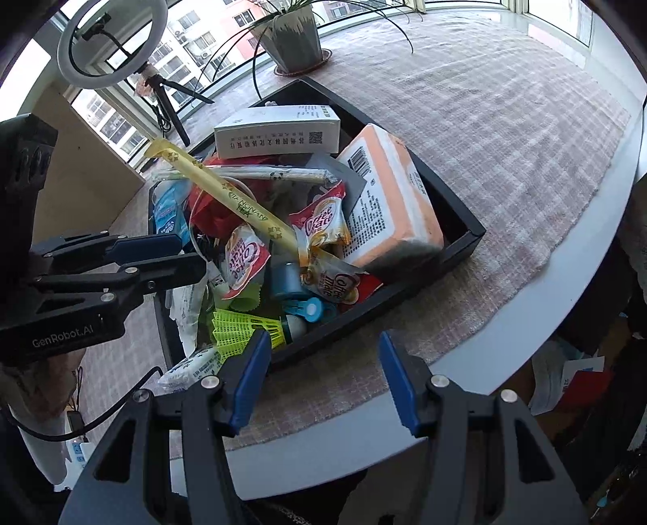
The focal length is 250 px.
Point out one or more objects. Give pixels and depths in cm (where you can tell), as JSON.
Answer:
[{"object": "tripod", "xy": [111, 44]}, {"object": "potted plant", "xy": [292, 36]}, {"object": "checked mat", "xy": [505, 133], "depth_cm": 24.8}, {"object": "orange tissue pack", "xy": [387, 198], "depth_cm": 17.1}, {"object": "green shuttlecock", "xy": [237, 327], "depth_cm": 20.4}, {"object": "white box", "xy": [279, 131], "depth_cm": 21.7}]

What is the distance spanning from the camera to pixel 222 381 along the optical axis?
2.94 inches

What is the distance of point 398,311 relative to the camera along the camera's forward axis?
0.228 metres

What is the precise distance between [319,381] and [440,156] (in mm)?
296

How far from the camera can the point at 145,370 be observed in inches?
11.37

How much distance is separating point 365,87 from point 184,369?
480 mm

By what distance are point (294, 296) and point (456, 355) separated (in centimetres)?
16.4

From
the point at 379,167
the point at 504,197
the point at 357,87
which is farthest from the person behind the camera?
the point at 357,87

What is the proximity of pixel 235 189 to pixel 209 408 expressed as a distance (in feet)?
0.652

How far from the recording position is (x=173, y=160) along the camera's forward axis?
193 mm

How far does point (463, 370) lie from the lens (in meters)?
0.194

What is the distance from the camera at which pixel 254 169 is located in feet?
0.737

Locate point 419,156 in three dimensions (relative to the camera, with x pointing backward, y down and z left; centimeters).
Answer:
(-27.5, -14.0, -11.9)

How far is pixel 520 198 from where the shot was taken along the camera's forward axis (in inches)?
8.63

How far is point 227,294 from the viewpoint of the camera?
0.218 metres

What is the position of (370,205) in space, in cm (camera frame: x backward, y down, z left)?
(-18.5, -4.8, -3.5)

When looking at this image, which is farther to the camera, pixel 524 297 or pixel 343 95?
pixel 343 95

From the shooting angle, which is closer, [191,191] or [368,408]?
[368,408]
